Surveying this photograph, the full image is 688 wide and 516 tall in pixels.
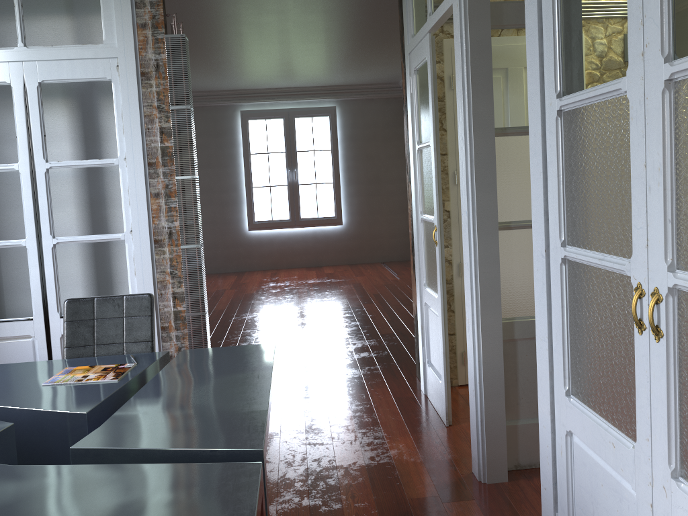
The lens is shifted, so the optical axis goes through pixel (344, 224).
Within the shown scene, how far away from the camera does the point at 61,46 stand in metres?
3.34

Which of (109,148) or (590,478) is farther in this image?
(109,148)

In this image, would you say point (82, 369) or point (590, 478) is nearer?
point (590, 478)

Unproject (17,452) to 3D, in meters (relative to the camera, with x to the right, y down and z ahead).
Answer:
(-1.19, 0.83, 2.18)

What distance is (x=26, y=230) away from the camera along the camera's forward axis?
339 centimetres

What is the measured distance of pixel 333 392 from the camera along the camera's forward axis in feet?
13.1

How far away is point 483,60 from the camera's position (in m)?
2.58

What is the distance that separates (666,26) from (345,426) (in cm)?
279

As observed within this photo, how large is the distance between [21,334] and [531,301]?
2.82 meters

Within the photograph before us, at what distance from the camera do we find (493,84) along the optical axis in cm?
270

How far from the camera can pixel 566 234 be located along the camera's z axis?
1746 millimetres

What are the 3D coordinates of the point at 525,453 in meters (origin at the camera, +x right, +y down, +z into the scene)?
(0.86, 1.08, 2.82)

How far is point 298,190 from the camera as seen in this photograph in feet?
32.5

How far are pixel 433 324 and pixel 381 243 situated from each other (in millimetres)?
6631

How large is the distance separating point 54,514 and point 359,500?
153 centimetres

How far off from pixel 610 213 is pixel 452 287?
250 cm

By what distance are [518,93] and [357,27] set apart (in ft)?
12.6

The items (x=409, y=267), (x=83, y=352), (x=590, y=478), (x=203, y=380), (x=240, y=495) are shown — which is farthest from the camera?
(x=409, y=267)

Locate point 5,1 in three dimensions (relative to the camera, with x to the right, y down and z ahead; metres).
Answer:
(-2.07, -1.36, 3.63)

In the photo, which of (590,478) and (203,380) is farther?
(203,380)

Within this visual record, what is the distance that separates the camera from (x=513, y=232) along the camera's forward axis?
2759 mm

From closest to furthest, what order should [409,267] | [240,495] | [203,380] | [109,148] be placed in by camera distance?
[240,495]
[203,380]
[109,148]
[409,267]

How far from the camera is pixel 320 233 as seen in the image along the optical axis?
33.2 feet
